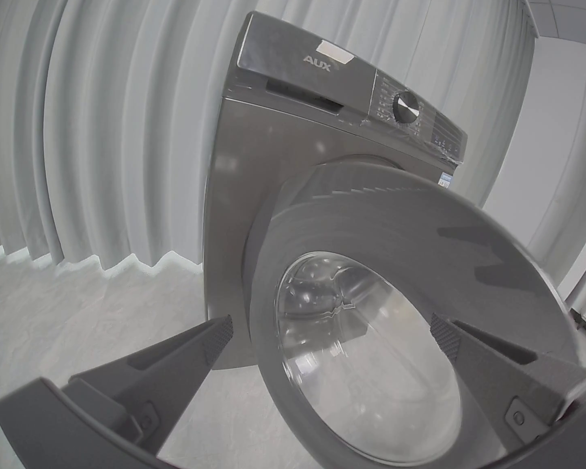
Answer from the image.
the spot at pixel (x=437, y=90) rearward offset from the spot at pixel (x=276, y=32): 656 mm
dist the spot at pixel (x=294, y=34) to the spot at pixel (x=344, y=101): 122 mm
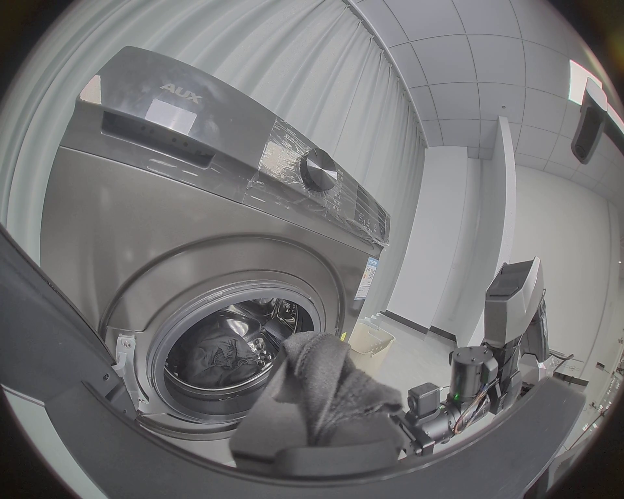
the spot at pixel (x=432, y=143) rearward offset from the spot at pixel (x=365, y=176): 991 mm
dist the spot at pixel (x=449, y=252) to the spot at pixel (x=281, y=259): 2617 mm
